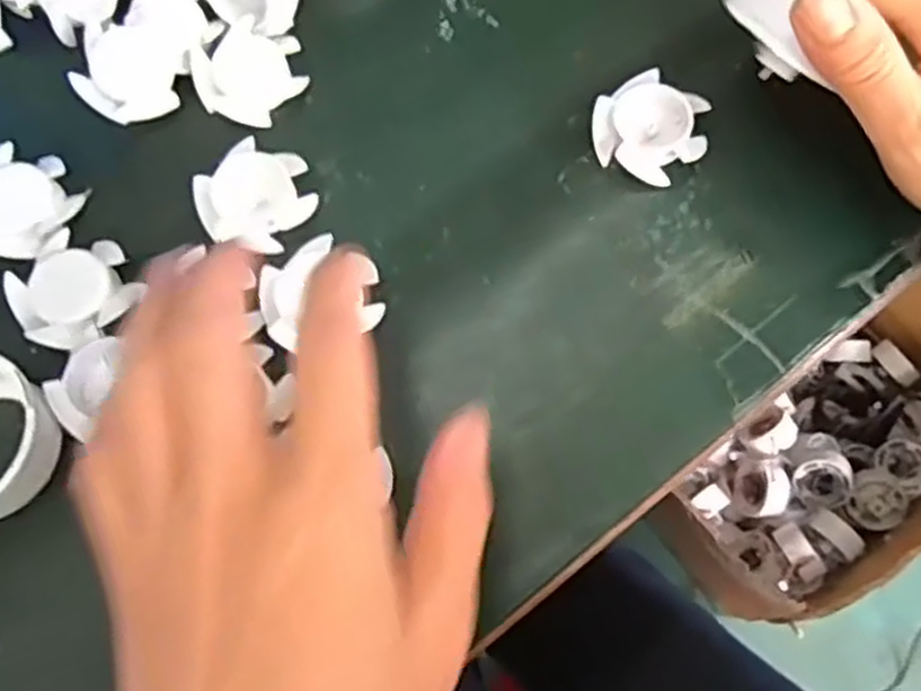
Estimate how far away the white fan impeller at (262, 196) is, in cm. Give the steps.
Opposite edges: (192, 196), (318, 196)
True span ≈ 4.6 cm
Span in the image = 318 − 192 = 126 px
Focal length ≈ 840 px
Depth = focal length × true span ÷ span in the image = 840 × 4.6 ÷ 126 = 30.7 cm
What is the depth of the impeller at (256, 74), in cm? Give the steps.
Opposite edges: (192, 80), (310, 80)
True span ≈ 4.5 cm
Span in the image = 310 − 192 = 118 px
Depth = focal length × true span ÷ span in the image = 840 × 4.5 ÷ 118 = 32.0 cm
